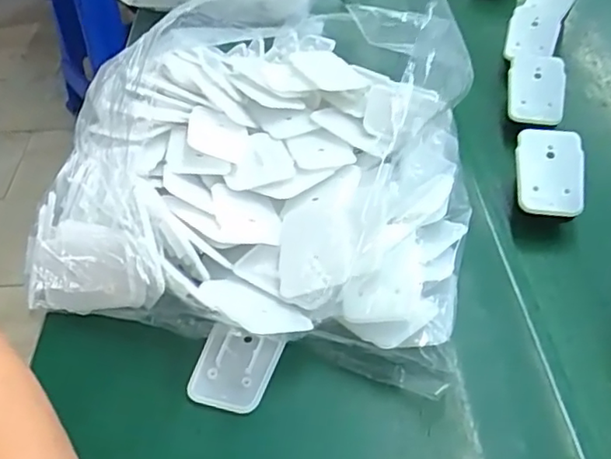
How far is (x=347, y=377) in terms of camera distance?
0.34 meters

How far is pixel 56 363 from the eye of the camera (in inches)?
14.38

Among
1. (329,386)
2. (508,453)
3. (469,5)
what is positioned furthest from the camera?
(469,5)

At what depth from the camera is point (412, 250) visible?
1.147ft

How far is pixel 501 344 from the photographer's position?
1.140ft

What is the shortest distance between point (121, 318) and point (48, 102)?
1.49 m

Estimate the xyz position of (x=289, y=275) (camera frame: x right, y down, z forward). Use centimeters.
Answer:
(-0.9, 2.7, 35.4)

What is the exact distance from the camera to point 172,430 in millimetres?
324

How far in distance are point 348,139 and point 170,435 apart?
0.24m

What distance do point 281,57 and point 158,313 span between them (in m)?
0.26

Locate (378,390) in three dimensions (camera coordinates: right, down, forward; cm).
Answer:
(4.0, 8.8, 33.0)

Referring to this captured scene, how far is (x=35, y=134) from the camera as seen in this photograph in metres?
1.67

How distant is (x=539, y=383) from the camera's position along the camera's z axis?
0.33m

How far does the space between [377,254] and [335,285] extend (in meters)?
0.03

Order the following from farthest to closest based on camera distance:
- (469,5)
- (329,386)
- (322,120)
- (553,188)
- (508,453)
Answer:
(469,5), (322,120), (553,188), (329,386), (508,453)

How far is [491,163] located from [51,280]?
32.7 cm

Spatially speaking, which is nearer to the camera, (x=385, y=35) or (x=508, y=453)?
(x=508, y=453)

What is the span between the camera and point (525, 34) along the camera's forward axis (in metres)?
0.52

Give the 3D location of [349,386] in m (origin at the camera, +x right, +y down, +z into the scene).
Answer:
(0.024, 0.086, 0.334)

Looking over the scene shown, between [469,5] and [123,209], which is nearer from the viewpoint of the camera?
[123,209]

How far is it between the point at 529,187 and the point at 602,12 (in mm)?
1193

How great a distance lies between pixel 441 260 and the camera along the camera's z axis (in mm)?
356

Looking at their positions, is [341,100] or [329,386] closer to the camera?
[329,386]
